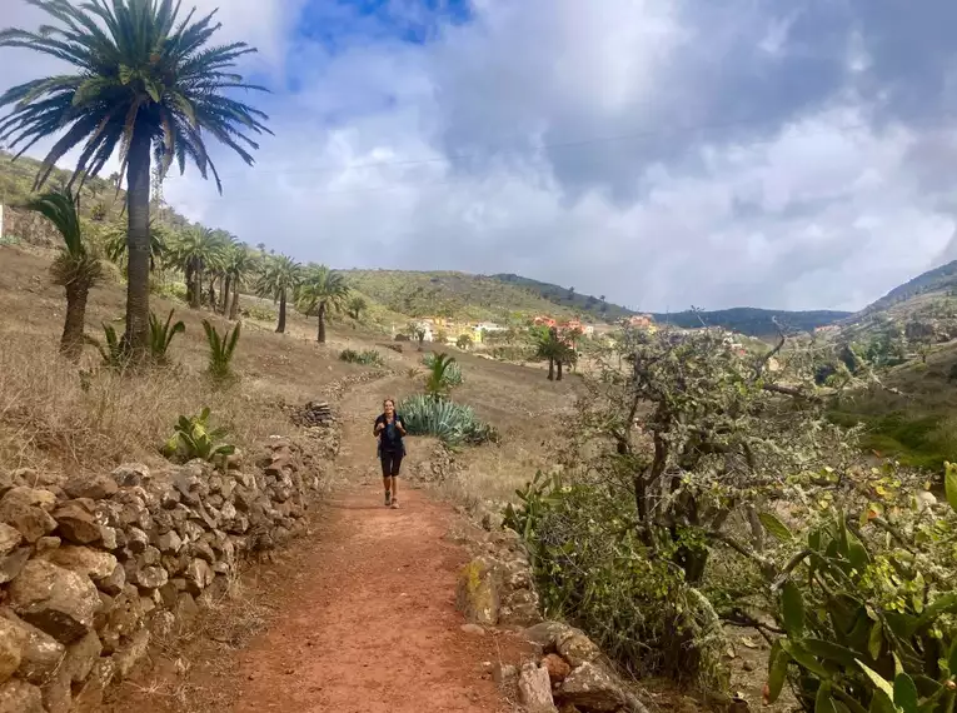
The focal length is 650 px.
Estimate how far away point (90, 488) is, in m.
4.180
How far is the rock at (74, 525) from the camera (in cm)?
380.3
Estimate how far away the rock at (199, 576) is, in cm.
522.9
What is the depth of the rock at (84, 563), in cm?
376.8
